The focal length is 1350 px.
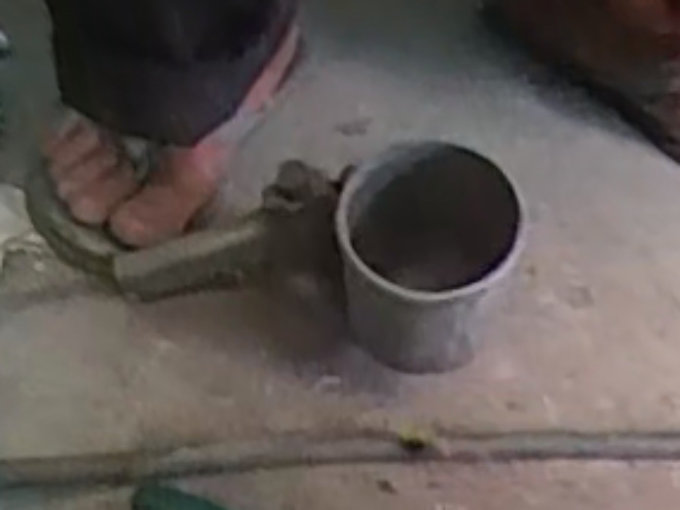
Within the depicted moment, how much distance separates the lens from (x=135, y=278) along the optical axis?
716mm

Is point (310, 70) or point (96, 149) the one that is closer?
point (96, 149)

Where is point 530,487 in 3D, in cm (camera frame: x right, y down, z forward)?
(9.4, 11.5, 67.0)

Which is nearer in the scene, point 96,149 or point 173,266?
point 173,266

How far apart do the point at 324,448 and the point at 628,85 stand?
0.385 metres

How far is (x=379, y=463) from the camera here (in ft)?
2.167

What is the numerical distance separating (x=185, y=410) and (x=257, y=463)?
55 millimetres

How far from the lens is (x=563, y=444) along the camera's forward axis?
2.282ft

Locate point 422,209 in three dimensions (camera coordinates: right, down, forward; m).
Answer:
(0.037, -0.020, 0.609)

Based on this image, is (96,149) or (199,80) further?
(96,149)

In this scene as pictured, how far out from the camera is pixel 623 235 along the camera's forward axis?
0.862 meters

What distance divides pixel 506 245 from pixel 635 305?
0.233 meters

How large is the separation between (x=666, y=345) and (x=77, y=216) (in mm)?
343

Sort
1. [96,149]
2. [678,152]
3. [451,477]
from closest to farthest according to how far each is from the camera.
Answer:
[451,477]
[96,149]
[678,152]

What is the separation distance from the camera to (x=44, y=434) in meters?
0.641

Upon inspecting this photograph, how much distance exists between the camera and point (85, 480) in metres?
0.603

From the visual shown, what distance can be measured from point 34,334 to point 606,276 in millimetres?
344

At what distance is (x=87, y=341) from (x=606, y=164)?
1.339 ft

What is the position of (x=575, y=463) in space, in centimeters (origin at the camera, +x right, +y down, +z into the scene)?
(11.9, 10.5, 68.6)

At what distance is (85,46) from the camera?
0.659 meters

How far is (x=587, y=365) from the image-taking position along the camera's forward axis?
0.753 m

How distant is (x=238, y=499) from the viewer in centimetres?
61.6

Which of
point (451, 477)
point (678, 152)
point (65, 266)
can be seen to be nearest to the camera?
point (451, 477)
